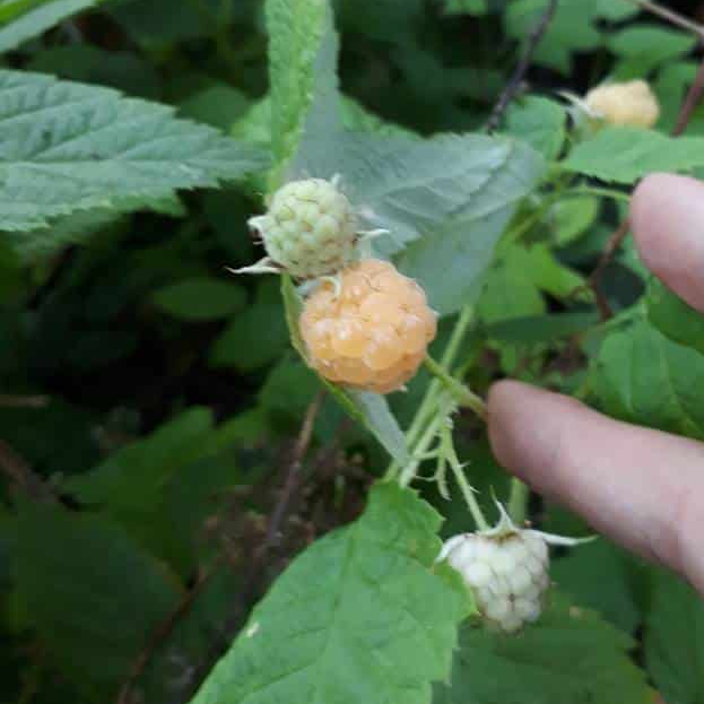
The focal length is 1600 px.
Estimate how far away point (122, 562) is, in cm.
29.8
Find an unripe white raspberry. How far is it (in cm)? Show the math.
Location: (505, 570)
Edge pixels: (479, 532), (537, 618)
Apparent span = sqrt((537 - 479)^2 + (618 - 532)^2) = 104 px
Actual span: about 1.4 cm
Distance from the camera = focal length * actual span / apparent span = 1600 * 1.4 / 104 = 21.5 cm
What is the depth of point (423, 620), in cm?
20.3
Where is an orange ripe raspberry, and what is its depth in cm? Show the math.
Location: (367, 327)
Edge pixels: (303, 342), (432, 311)
Apparent span = sqrt((432 - 303)^2 + (342 - 311)^2) = 133 px
Actual span: about 1.7 cm
Distance from the camera = focal length * actual span / apparent span = 1600 * 1.7 / 133 = 20.5 cm
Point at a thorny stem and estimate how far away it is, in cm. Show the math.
Location: (434, 384)
Edge pixels: (391, 477), (470, 307)
Apparent span = sqrt((470 - 391)^2 + (477 - 307)^2) = 187 px
Actual span: about 2.8 cm
Distance from the camera = focal length * actual span / apparent span = 1600 * 2.8 / 187 = 24.0 cm
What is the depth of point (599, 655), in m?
0.263
